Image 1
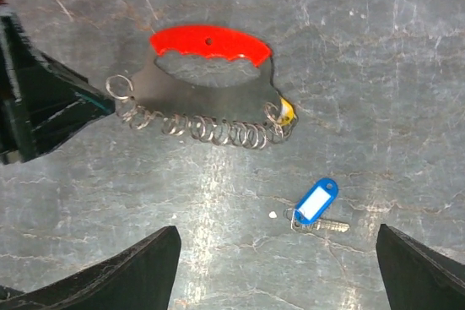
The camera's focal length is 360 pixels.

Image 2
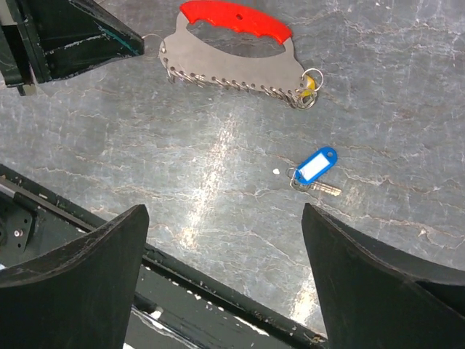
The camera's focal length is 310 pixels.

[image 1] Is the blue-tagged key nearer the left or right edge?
right
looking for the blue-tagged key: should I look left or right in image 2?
right
